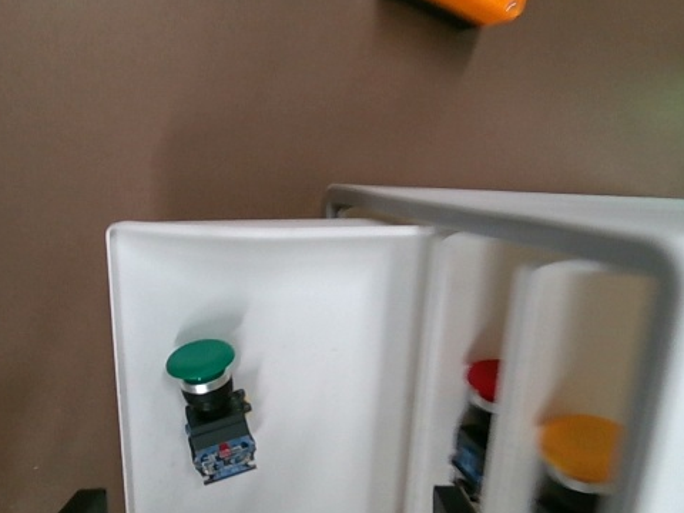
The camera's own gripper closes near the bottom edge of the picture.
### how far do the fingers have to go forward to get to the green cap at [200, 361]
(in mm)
approx. 142 mm

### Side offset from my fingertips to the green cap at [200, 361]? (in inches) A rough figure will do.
left: 2 in

